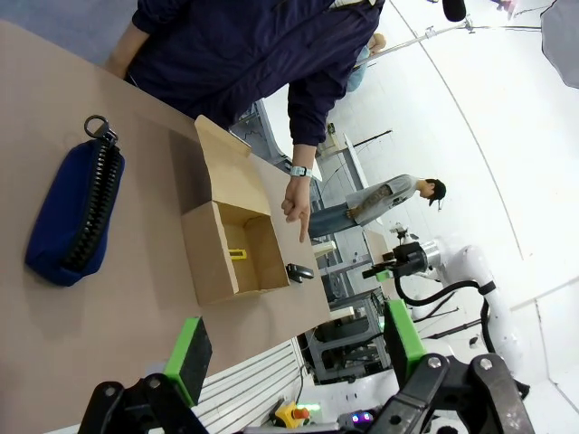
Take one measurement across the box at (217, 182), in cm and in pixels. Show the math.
True size ≈ 41.0 cm
Opposite edges: (201, 116), (244, 294)
Apparent size = √((244 - 201)² + (294 - 116)²) = 183 px
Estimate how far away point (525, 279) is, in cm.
316.3
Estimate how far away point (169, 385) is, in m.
0.094
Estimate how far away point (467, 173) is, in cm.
361.4
